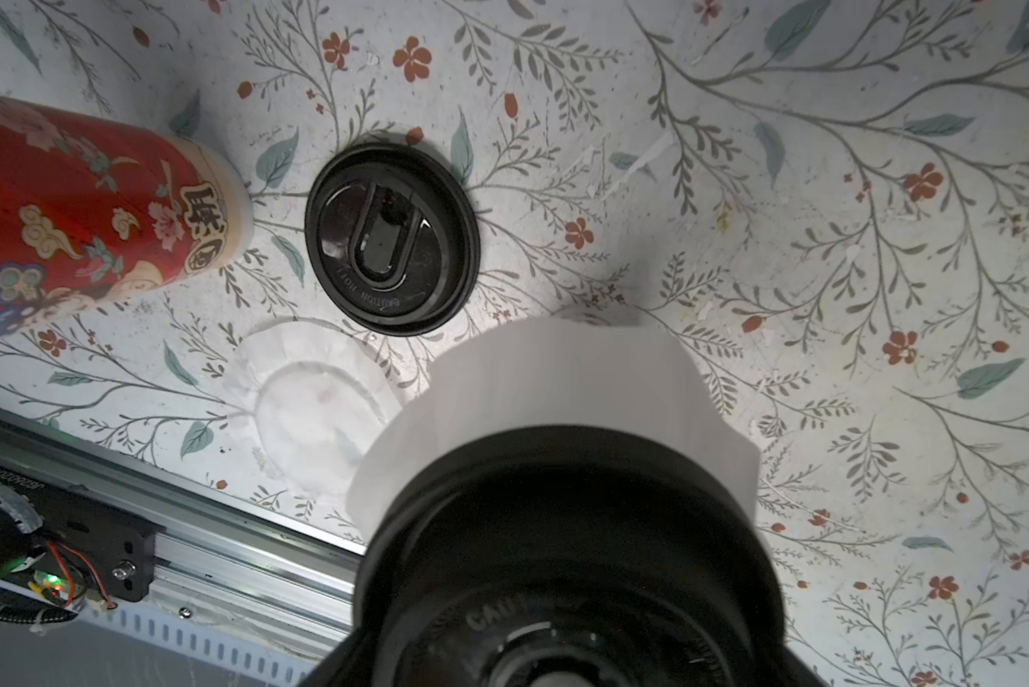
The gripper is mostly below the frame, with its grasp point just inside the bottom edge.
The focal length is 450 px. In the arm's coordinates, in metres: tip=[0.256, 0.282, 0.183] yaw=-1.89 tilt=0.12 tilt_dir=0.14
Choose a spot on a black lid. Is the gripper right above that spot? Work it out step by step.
Black lid: pixel (391, 227)
Where the gripper would land: (569, 655)
Gap right in the picture ≈ -0.095 m
Gap up in the picture ≈ 0.075 m
Picture right, in the arm's axes = (cos(yaw), sin(yaw)) = (cos(-1.89), sin(-1.89)) = (-0.314, -0.949)
Picture up, in the arm's axes = (-sin(yaw), cos(yaw)) = (0.949, -0.314)
Move = gap right * picture right + gap up * picture up = -0.095 * (-0.314, -0.949) + 0.075 * (0.949, -0.314) = (0.101, 0.067) m
Target = tip + move = (0.256, 0.282) + (0.101, 0.067) = (0.357, 0.349) m
Length of the move = sqrt(0.101^2 + 0.067^2) = 0.121 m
Lined up (within 0.02 m)? 0.121 >= 0.02, so no
